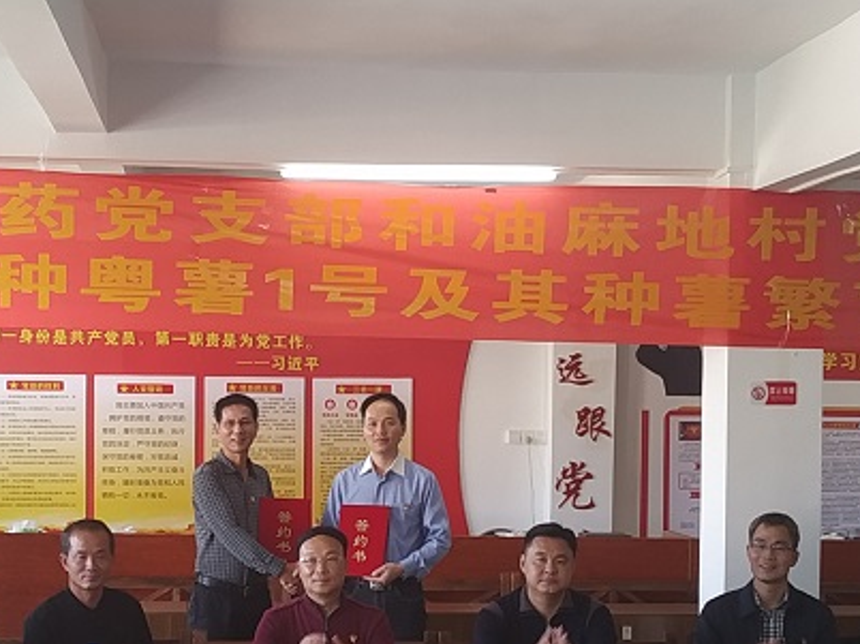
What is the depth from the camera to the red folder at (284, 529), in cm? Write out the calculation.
Opposite edges: (284, 498), (284, 562)
True size parallel to the image plane: about 25.5 cm
Size in pixels = 562 - 498 = 64 px
Focal length: about 890 px
Distance from the camera = focal length * true size / size in pixels = 890 * 25.5 / 64 = 354.6 cm
